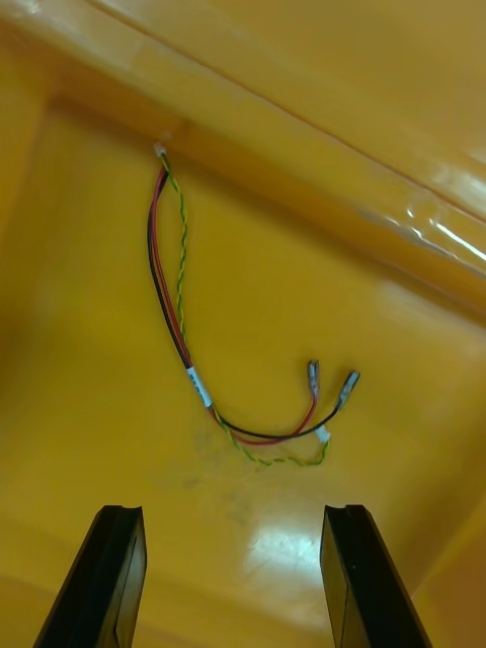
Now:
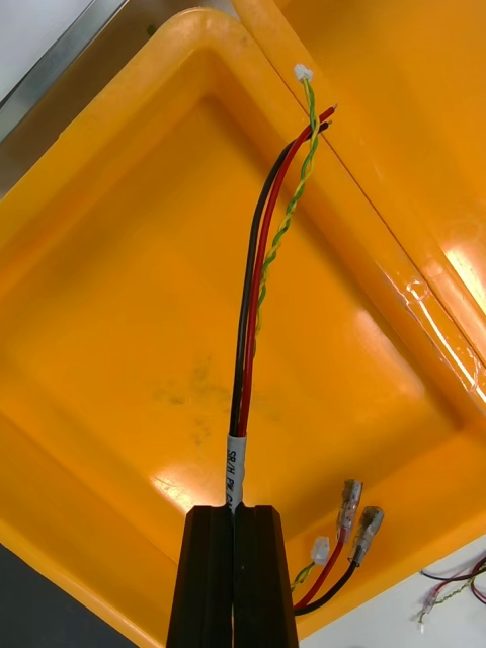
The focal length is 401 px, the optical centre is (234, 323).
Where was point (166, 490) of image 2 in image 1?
[230, 592]
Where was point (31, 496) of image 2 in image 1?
out of view
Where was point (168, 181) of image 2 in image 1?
[59, 224]
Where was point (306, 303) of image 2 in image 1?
[294, 297]
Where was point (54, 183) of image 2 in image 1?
out of view
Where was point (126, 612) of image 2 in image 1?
out of view
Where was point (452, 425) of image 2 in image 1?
out of view
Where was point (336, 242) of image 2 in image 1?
[291, 202]
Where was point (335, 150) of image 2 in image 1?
[212, 66]
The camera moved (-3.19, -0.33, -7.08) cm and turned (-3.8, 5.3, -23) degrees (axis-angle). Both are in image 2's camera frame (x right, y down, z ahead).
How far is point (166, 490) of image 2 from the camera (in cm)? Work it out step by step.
In image 1: (230, 592)
Lens distortion: small
Corrected for the turn = (230, 592) rotated by (3.8, -5.3, 23) degrees = (97, 530)
Parallax in x = 97 − 166 = -69 px
Pixels from centre = 97 − 234 = -137 px
Depth = (focal length × move right − pixels from centre × move ahead) ÷ parallax = (401 × (-3.19) − (-137) × (-7.08)) ÷ (-69) = (-1279.19 − 969.96) ÷ (-69) = -2249.15 ÷ (-69) = 32.6 cm
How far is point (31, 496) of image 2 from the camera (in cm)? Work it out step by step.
In image 1: out of view, so can't triangulate
Depth by eye ≈ 27.9 cm
